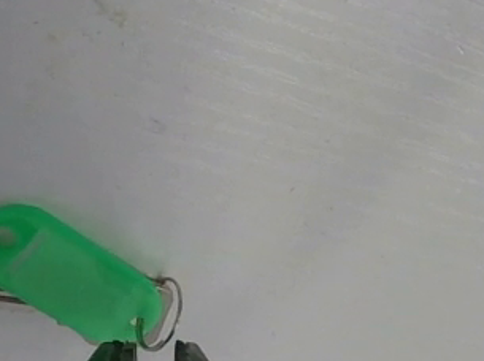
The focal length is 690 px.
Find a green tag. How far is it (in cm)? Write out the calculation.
Position in the image: (37, 257)
Endpoints: (44, 312), (87, 240)
Apparent size = sqrt((87 - 44)^2 + (312 - 240)^2) = 84 px
Actual size ≈ 1.9 cm
Depth = focal length * actual size / apparent size = 690 * 1.9 / 84 = 15.6 cm
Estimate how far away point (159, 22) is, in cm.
11.9
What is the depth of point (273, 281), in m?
0.167
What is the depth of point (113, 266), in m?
0.151
